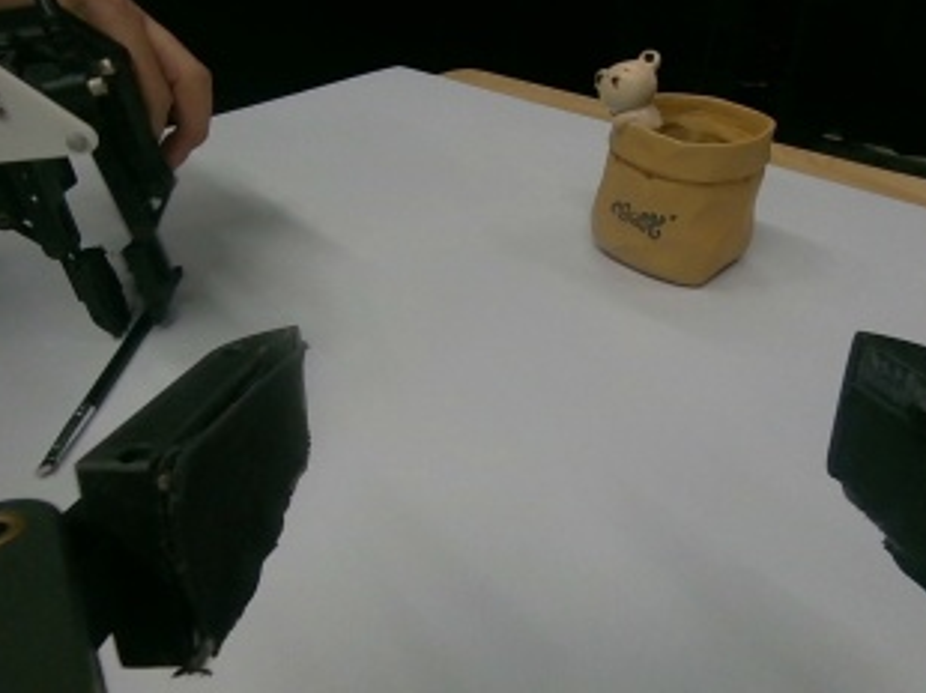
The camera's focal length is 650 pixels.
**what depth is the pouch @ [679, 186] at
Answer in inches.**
I'd estimate 12.0 in.

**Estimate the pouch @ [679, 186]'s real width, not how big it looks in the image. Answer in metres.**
My estimate is 0.075 m.

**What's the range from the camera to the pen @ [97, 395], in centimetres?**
It's 27.7 cm away.

